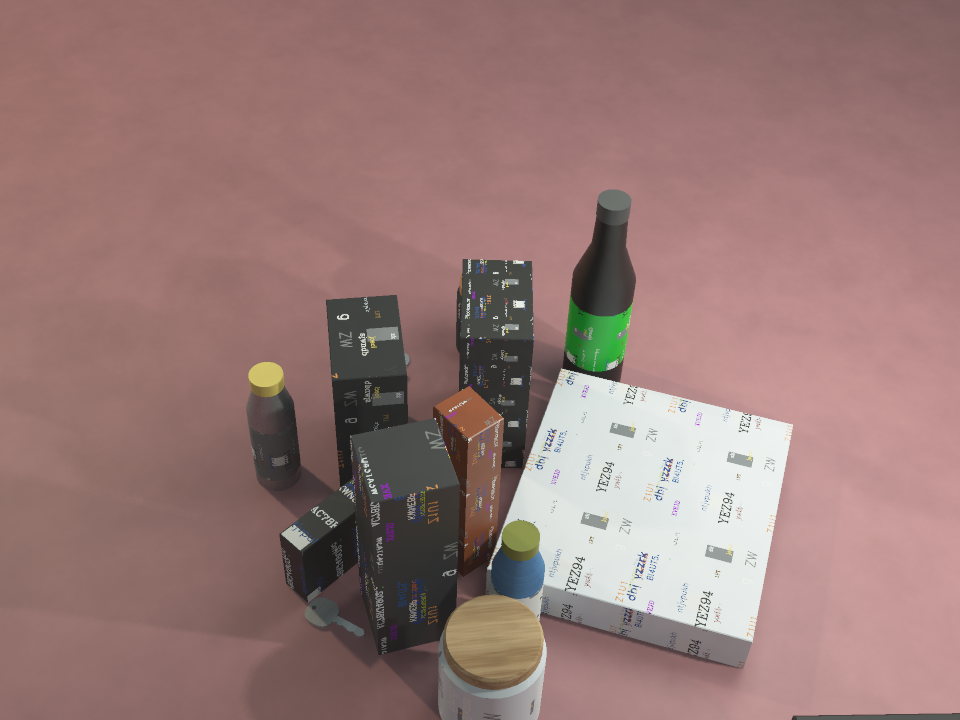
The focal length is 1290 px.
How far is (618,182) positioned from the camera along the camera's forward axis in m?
1.538

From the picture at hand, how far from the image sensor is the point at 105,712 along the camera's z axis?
1044 mm

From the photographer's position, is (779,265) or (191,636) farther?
(779,265)

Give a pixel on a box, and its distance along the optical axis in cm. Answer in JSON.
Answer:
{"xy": [499, 344], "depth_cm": 110.9}

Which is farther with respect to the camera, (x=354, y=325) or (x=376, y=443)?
(x=354, y=325)

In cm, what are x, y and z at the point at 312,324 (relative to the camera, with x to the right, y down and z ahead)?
(-17.6, -3.7, 135.8)

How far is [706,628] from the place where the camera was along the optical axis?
1.064 m

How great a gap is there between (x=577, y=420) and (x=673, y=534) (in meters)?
0.151

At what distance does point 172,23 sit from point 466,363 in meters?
0.872

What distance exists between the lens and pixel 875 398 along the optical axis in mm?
1307

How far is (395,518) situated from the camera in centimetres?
95.7

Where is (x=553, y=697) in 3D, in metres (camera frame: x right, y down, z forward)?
(0.061, 0.278, 1.065)

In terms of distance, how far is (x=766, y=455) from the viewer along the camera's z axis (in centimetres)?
119.5

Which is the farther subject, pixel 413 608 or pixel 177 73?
pixel 177 73

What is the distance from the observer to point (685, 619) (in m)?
1.069

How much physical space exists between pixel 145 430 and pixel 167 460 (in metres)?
0.046

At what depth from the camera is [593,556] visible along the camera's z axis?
1.111 metres

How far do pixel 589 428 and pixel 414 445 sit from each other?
0.921ft
